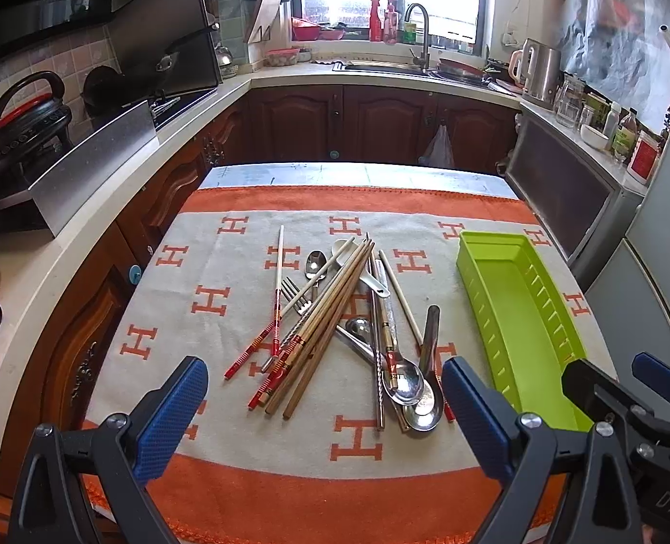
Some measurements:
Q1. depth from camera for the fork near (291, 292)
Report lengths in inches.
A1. The camera is 13.9in from the fork near (291, 292).

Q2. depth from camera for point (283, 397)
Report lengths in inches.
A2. The camera is 10.6in from point (283, 397).

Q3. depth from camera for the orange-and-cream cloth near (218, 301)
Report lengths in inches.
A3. The camera is 13.6in from the orange-and-cream cloth near (218, 301).

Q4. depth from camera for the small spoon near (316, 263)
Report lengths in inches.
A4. The camera is 15.0in from the small spoon near (316, 263).

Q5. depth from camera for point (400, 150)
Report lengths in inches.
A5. The camera is 44.1in from point (400, 150).

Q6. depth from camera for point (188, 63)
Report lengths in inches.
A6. The camera is 29.5in from point (188, 63).

